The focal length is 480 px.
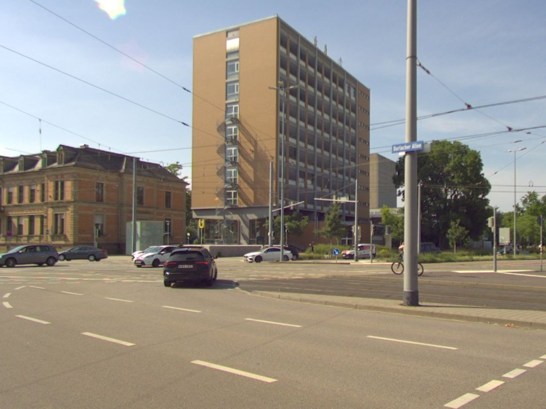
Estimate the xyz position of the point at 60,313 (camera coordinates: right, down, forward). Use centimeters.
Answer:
(-464, 234, 1079)

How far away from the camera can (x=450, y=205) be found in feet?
252

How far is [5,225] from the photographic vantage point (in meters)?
70.7

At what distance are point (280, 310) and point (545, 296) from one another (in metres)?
9.76

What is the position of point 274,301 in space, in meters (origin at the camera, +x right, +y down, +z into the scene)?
(0.04, 2.63, 13.31)

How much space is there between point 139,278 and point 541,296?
18058 mm

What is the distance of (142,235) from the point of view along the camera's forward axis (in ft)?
194

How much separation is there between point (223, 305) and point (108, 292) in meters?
6.17

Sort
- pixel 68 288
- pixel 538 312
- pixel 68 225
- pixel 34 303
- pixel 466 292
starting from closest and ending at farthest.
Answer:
1. pixel 538 312
2. pixel 34 303
3. pixel 466 292
4. pixel 68 288
5. pixel 68 225

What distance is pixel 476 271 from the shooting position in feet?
98.6

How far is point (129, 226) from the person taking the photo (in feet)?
197

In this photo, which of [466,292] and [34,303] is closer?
[34,303]

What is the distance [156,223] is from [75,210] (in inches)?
537

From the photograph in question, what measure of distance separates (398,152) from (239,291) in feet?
27.1

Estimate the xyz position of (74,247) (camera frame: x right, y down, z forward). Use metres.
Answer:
(-24.46, 5.29, 61.43)

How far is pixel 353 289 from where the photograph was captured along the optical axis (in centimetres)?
1798

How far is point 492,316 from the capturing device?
9352 millimetres

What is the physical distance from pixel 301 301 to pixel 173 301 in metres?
3.69

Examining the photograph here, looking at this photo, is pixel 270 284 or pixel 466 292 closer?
pixel 466 292

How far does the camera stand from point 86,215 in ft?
207

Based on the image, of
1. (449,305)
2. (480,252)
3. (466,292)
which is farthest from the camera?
(480,252)

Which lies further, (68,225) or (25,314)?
(68,225)

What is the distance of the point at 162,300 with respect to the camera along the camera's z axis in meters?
14.1
